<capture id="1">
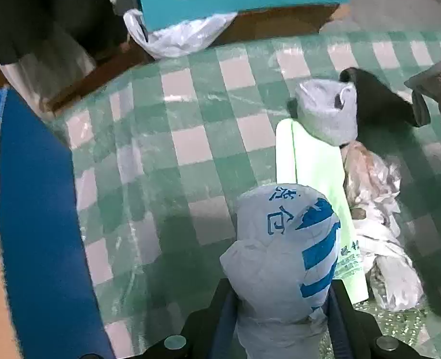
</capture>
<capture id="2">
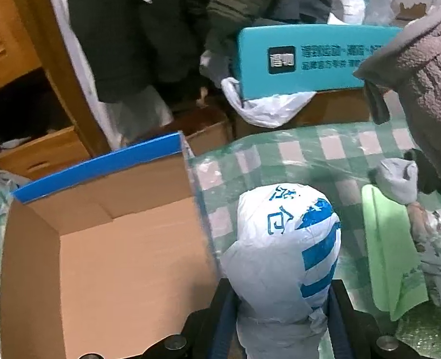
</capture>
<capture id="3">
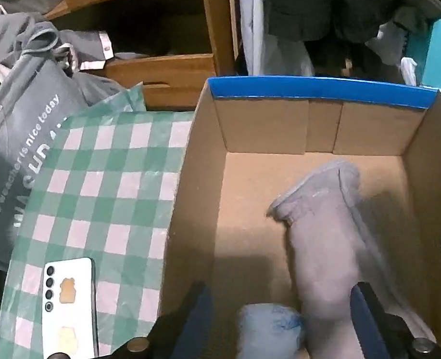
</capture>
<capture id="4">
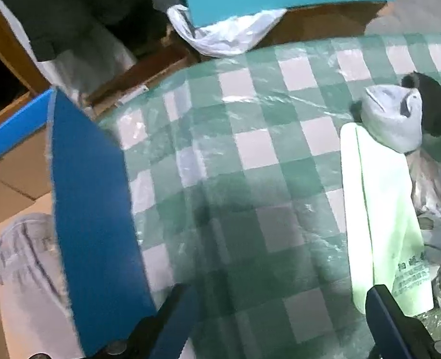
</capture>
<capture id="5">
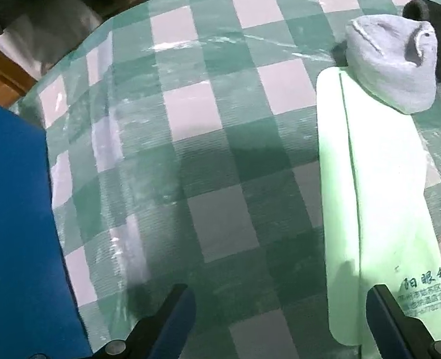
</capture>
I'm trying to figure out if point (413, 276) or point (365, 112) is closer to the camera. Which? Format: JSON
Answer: {"answer": "point (413, 276)"}
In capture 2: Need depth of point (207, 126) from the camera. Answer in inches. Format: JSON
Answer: {"answer_in": 29.6}
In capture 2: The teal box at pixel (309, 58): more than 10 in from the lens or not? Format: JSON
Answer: {"answer": true}
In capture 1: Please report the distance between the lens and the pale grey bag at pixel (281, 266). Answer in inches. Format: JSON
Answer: {"answer_in": 3.8}
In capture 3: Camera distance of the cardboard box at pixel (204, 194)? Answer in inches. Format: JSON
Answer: {"answer_in": 10.5}
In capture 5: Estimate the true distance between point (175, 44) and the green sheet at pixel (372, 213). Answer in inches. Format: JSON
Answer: {"answer_in": 6.4}
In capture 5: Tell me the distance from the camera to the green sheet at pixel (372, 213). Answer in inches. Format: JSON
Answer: {"answer_in": 5.5}
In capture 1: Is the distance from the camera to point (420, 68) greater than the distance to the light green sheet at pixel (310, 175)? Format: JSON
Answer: {"answer": true}
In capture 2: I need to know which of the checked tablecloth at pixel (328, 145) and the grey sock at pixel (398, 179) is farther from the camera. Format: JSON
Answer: {"answer": "checked tablecloth"}
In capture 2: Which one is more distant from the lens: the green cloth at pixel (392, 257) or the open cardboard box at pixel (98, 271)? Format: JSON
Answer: {"answer": "open cardboard box"}
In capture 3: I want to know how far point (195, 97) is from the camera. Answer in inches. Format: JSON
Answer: {"answer_in": 33.0}
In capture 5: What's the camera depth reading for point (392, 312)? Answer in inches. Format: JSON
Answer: {"answer_in": 3.0}
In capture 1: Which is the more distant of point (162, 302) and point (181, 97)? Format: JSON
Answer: {"answer": "point (181, 97)"}
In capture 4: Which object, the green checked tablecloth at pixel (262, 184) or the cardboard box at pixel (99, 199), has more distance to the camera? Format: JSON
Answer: {"answer": "green checked tablecloth"}
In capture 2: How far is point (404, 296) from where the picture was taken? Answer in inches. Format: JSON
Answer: {"answer_in": 9.6}
